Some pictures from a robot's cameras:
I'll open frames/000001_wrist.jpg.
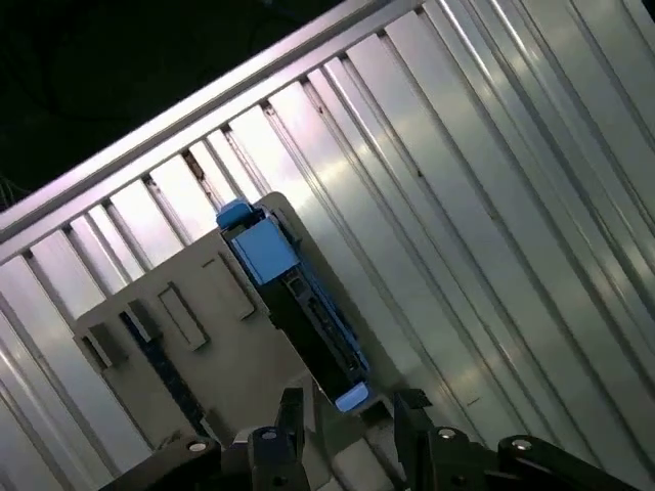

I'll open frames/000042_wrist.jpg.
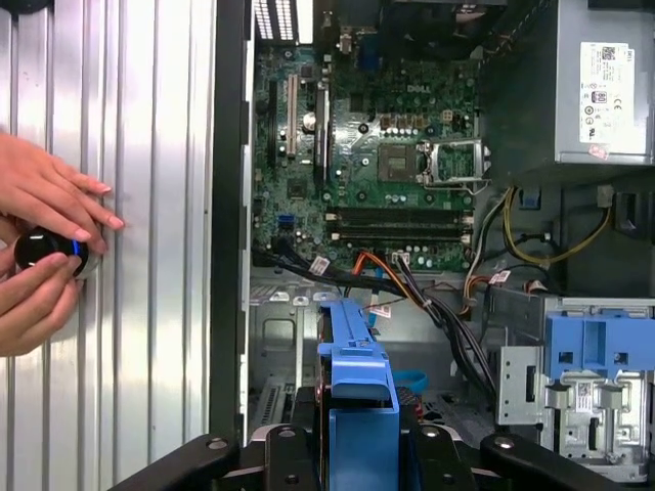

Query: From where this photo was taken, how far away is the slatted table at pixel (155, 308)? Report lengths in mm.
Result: 462 millimeters
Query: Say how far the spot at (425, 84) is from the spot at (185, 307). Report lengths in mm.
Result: 368 millimeters
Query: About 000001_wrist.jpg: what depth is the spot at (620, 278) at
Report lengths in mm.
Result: 364 millimeters
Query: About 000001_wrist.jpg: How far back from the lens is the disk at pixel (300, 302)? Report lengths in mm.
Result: 196 millimeters
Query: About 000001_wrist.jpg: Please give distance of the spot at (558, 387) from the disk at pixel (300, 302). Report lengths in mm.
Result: 293 millimeters
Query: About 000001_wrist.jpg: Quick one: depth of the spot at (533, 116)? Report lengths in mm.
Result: 362 millimeters
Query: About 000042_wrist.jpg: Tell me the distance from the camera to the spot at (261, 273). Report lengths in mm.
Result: 452 millimeters
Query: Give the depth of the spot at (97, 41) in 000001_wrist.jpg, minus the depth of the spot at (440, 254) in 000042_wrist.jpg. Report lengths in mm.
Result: 704 millimeters
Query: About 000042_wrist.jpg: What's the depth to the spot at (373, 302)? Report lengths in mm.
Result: 403 millimeters
